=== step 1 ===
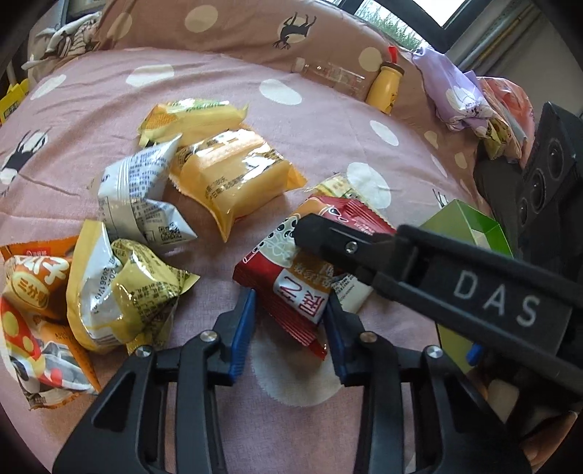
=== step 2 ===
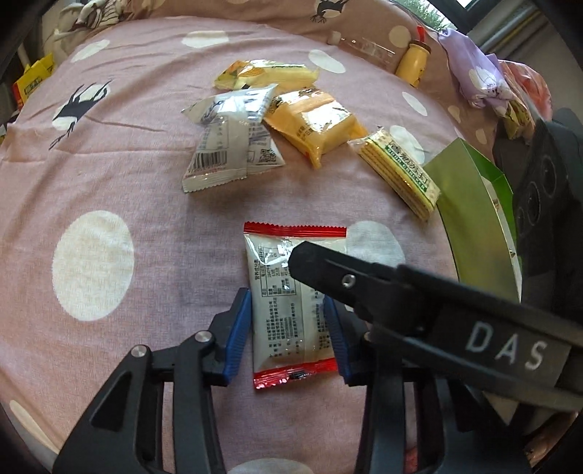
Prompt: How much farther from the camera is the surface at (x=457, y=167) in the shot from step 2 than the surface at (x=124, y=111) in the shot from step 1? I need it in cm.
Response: 4.1 cm.

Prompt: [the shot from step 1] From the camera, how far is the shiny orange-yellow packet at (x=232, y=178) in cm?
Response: 13.8 cm.

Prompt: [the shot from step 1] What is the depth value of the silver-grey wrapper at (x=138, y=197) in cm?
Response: 9.1 cm.

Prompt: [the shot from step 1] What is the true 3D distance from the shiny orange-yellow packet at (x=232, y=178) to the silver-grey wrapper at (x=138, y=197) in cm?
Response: 6.3 cm.

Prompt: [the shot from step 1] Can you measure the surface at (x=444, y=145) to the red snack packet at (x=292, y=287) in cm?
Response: 77.3 cm.

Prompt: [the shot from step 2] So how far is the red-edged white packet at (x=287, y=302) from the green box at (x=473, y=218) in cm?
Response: 21.6 cm.

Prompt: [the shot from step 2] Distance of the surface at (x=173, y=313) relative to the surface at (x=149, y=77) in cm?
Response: 22.9 cm.

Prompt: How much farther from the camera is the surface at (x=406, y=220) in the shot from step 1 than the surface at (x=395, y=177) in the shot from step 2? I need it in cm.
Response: 4.6 cm.

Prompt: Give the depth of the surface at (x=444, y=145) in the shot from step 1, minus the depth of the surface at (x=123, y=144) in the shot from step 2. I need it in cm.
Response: 44.9 cm.

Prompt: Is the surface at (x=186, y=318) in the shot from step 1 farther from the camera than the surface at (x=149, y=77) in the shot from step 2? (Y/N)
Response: N.

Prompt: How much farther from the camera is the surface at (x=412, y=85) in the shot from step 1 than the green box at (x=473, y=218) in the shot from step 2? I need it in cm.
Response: 24.7 cm.

